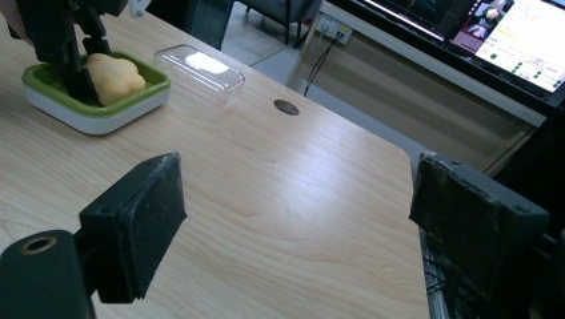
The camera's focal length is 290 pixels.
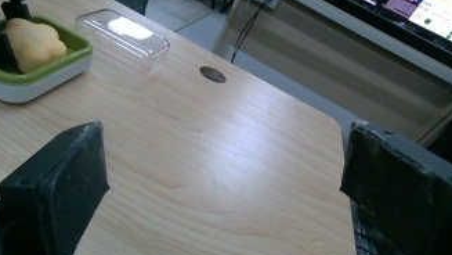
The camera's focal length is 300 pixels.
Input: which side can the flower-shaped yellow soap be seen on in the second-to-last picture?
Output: left
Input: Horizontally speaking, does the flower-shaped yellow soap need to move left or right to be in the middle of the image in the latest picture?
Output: right
